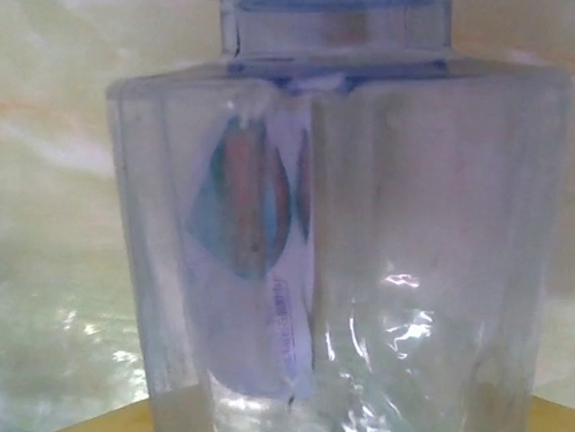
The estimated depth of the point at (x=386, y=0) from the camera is 6 cm.
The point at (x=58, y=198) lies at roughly 12 cm from the camera.
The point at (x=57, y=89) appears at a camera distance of 11 cm.
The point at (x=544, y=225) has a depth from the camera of 10 cm.
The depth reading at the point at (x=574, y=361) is 11 cm.
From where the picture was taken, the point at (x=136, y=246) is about 12 cm away.
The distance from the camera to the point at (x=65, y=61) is 11 cm.
